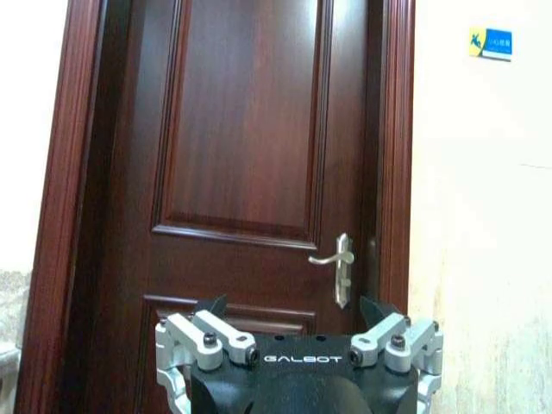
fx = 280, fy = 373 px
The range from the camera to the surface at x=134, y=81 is 0.759 m.
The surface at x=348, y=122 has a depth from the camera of 0.781 m.
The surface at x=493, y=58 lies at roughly 0.714 m from the camera.
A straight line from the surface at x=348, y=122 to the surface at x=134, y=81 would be 0.590 m long.
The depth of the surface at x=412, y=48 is 0.688 m.
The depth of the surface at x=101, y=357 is 0.691 m.
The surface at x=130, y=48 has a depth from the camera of 0.767 m.
